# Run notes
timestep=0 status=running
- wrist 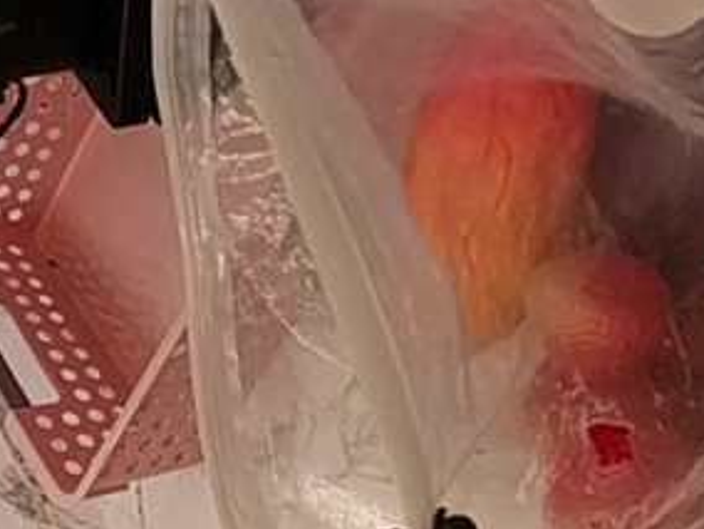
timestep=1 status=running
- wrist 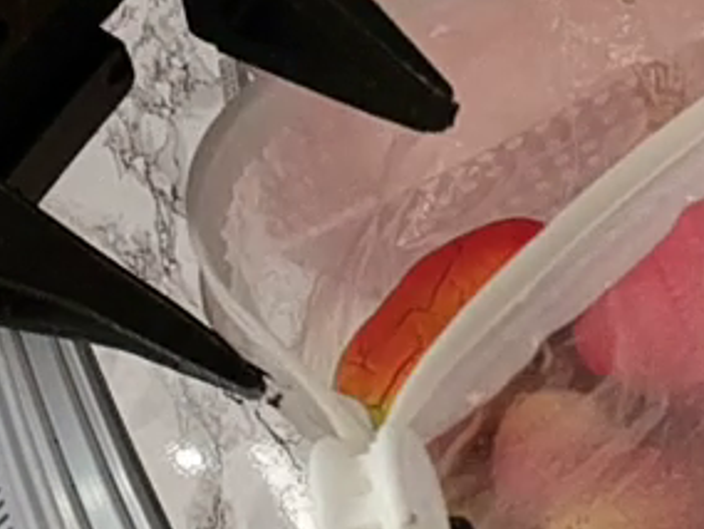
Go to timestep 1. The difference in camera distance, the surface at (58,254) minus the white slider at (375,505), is five centimetres.
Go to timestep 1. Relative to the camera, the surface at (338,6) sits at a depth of sixteen centimetres.
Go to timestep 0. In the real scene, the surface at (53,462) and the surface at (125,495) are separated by ten centimetres, point to point.
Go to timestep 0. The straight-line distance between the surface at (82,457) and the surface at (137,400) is eight centimetres.
